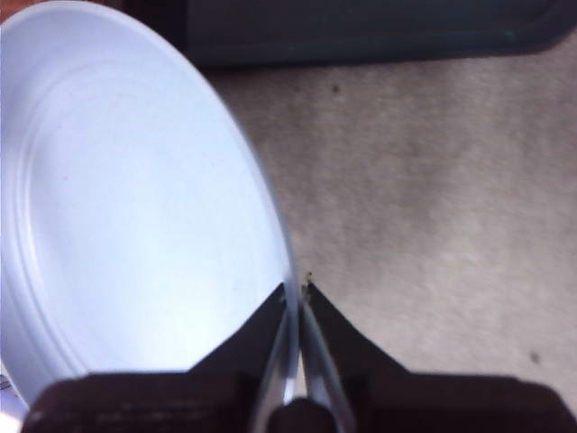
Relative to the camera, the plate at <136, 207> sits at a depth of 0.17 meters.
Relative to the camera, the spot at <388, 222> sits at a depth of 0.22 meters.
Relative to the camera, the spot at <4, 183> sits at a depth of 0.20 meters.
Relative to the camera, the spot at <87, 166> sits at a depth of 0.18 meters.
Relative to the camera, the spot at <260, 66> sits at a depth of 0.24 meters.
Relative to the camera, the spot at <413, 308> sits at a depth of 0.22 meters.
